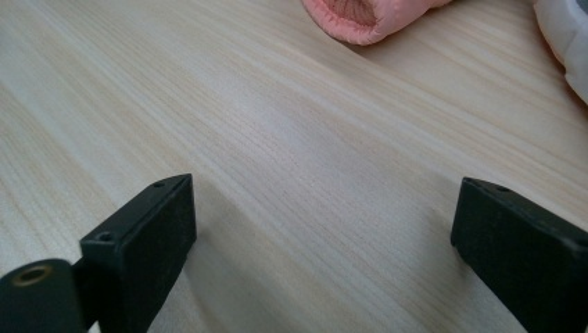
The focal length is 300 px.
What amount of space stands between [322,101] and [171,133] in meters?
0.063

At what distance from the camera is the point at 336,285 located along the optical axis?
0.308 ft

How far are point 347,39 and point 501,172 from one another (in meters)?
0.084

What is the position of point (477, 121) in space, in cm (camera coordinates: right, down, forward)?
(7.5, -1.8, 12.2)

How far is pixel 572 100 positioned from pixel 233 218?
0.481 ft

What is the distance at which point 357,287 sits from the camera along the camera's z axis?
0.093m

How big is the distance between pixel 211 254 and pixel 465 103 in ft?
0.383

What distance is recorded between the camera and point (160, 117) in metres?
0.124

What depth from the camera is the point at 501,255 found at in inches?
2.78

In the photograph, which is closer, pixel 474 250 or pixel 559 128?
pixel 474 250

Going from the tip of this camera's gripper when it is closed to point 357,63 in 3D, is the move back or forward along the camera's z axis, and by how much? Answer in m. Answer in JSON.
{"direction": "forward", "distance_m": 0.025}

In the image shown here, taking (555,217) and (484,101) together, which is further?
(484,101)

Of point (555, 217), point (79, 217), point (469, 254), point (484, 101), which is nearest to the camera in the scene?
point (555, 217)

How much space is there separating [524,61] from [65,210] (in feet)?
0.654

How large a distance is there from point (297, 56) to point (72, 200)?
0.108 metres

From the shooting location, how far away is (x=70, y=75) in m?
0.136

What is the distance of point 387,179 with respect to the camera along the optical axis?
110mm

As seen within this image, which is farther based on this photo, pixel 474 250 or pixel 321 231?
pixel 321 231

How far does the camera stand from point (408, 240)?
0.100 meters

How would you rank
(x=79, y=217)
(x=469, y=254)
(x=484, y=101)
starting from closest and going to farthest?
(x=469, y=254) < (x=79, y=217) < (x=484, y=101)

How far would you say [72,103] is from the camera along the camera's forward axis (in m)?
0.128

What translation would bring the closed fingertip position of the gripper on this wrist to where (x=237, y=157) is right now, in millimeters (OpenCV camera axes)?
(-30, -10, 3)

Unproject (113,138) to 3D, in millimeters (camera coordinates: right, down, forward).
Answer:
(-72, -11, 120)

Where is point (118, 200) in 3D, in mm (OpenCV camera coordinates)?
(-63, 12, 108)

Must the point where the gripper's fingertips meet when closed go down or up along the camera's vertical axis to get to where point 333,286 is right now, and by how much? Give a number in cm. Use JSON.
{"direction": "down", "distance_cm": 3.1}

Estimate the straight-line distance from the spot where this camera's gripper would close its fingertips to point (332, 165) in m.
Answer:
0.009

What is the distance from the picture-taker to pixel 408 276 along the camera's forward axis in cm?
9.5
